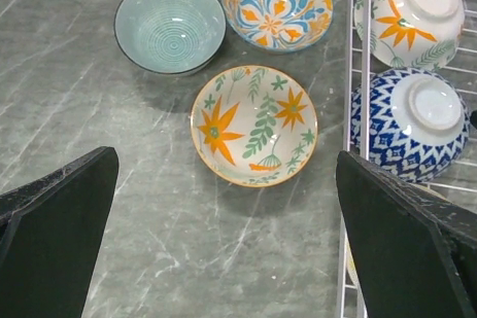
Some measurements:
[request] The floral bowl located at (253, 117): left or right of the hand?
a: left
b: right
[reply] b
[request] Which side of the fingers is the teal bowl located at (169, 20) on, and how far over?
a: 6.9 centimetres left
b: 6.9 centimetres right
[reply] a
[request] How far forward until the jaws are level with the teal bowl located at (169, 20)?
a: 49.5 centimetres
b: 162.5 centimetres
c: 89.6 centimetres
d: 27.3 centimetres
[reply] d
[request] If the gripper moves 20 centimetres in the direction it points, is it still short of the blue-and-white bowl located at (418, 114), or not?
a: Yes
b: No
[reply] b
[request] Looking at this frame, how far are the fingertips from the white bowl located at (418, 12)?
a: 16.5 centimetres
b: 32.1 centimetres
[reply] b
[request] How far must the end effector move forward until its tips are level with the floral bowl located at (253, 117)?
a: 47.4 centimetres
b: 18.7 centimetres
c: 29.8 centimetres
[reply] b
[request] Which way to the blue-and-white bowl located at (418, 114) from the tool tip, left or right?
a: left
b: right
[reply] b
